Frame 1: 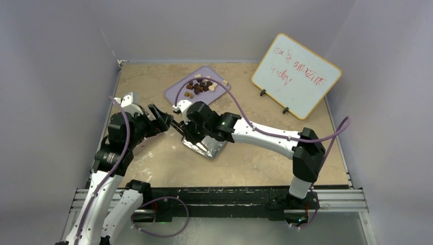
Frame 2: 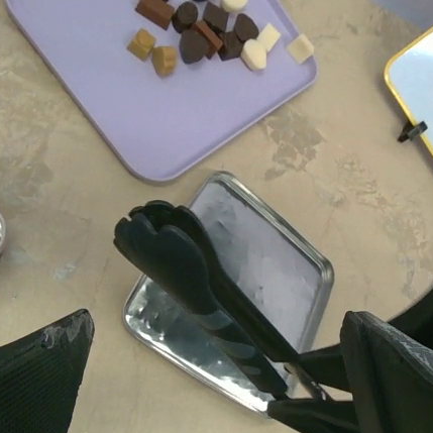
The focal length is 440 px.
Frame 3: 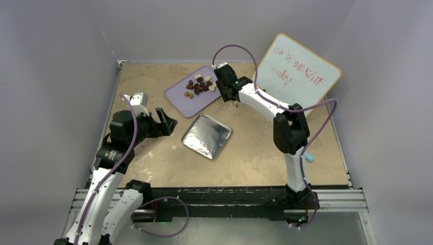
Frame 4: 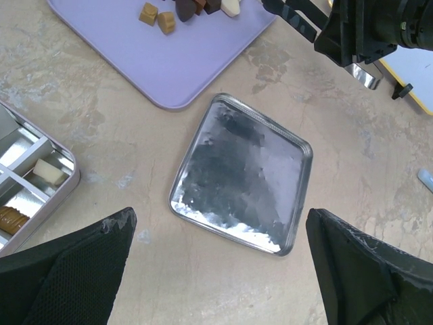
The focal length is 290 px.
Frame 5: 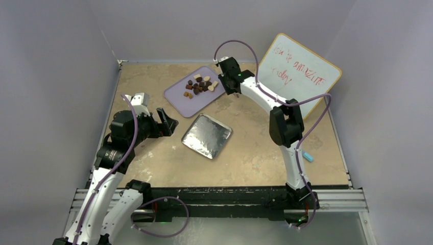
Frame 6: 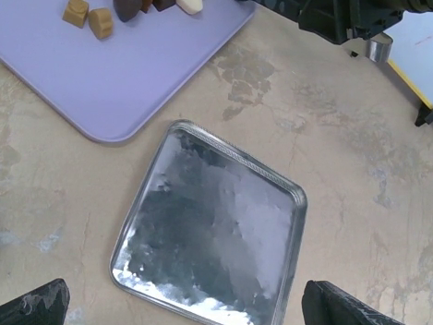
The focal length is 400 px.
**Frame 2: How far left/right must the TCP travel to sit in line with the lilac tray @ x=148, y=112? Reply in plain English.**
Maybe 8.8 cm left.

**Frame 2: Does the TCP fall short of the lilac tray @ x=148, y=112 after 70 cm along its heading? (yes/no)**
No.

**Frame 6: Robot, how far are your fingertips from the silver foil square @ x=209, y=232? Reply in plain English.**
The silver foil square @ x=209, y=232 is 25.9 cm away.

